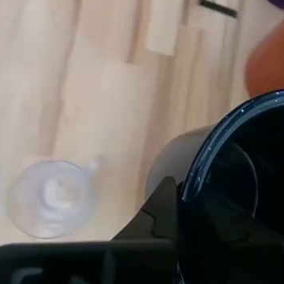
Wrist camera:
pixel [72, 237] depth estimate	32 centimeters.
camera depth of pixel [198, 182]	9 centimeters.
pixel [58, 49] depth	34 centimeters.
depth reading for pixel [29, 175]	32 centimeters.
more remote of pixel [105, 73] and pixel [243, 156]	Pixel [105, 73].
lens-to-pixel [2, 108] distance	32 centimeters.
point-to-point distance pixel [72, 237]–pixel [2, 108]	17 centimeters.
